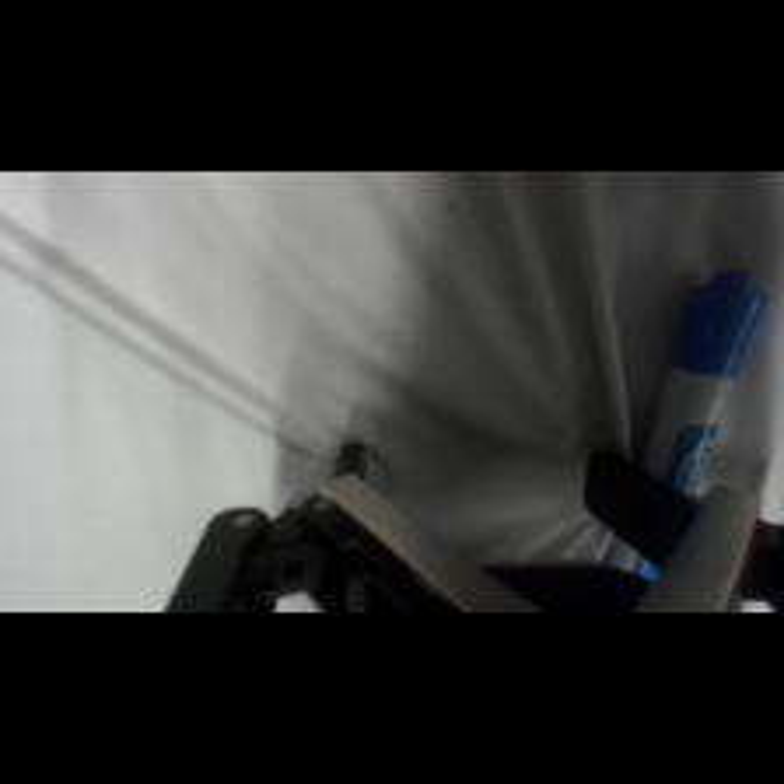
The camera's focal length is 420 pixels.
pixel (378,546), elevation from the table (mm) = 55
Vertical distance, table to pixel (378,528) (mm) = 52
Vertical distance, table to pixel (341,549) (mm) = 51
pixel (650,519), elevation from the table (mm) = 29
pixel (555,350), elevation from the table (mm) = 0
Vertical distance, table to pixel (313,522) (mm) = 45
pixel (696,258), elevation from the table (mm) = 0
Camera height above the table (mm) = 133
